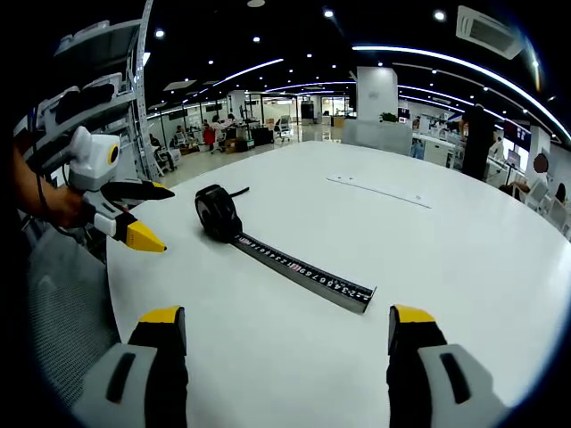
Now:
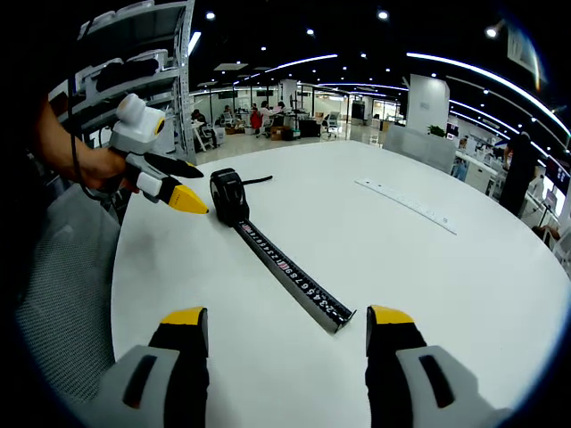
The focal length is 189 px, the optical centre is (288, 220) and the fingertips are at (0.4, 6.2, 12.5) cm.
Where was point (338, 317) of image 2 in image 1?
[362, 298]
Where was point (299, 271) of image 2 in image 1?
[312, 268]
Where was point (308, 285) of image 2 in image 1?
[325, 279]
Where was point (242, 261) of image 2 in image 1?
[249, 272]
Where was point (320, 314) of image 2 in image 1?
[344, 299]
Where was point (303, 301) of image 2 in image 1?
[324, 293]
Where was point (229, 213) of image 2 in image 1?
[222, 230]
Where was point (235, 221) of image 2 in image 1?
[231, 237]
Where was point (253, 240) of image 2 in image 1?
[256, 250]
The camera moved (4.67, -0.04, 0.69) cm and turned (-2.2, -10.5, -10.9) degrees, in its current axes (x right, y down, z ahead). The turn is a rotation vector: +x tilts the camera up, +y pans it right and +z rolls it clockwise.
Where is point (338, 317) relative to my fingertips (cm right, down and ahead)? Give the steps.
Match in image 1: (362, 298)
Lens distortion: significant, but it mostly cancels in the depth
With the camera's turn undone = (362, 298) rotated by (2.2, 10.5, 10.9) degrees = (386, 313)
Parallax in x = 386 - 338 = 48 px
Pixels from centre = 386 - 288 = 98 px
Depth = (focal length * move right - pixels from centre * move ahead) / parallax = (189 * 4.67 - 98 * 0.69) / 48 = (882.63 - 67.62) / 48 = 815.01 / 48 = 17.0 cm
Right of the camera: about 5.1 cm
Down from the camera: about 10.0 cm
Offset = (right, down, depth) - fingertips = (5.1, 10.0, 17.0) - (0.4, 6.2, 12.5) = (4.7, 3.8, 4.5) cm
Is that point where the fingertips would close? no
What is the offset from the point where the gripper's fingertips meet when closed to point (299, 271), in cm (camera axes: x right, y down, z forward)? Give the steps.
Match in image 1: (312, 268)
Lens distortion: small
With the camera's turn undone = (312, 268) rotated by (2.2, 10.5, 10.9) degrees = (339, 269)
Parallax in x = 339 - 299 = 40 px
Pixels from centre = 339 - 288 = 51 px
Depth = (focal length * move right - pixels from centre * move ahead) / parallax = (189 * 4.67 - 51 * 0.69) / 40 = (882.63 - 35.19) / 40 = 847.44 / 40 = 21.2 cm
Right of the camera: about 1.2 cm
Down from the camera: about 5.9 cm
Offset = (right, down, depth) - fingertips = (1.2, 5.9, 21.2) - (0.4, 6.2, 12.5) = (0.8, -0.3, 8.7) cm
Is that point where the fingertips would close? no
